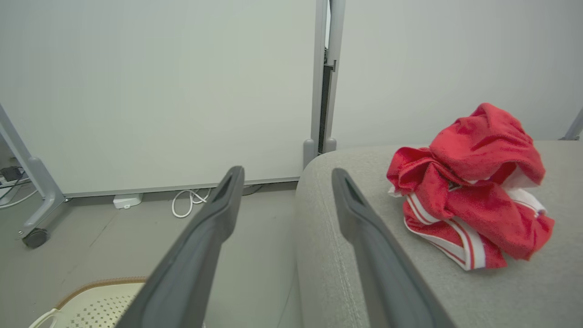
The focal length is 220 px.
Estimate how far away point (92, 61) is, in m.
0.588
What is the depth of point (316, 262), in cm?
31.9
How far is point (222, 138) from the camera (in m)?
0.756
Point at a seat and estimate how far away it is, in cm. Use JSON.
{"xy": [327, 255], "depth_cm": 30.4}
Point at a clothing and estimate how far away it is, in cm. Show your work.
Pixel: (473, 204)
Edge pixels: (441, 131), (507, 253)
Size in pixels = sqrt((507 - 441)^2 + (253 - 131)^2) = 139 px
True size: about 14.3 cm
Depth = focal length * true size / size in pixels = 220 * 14.3 / 139 = 22.6 cm
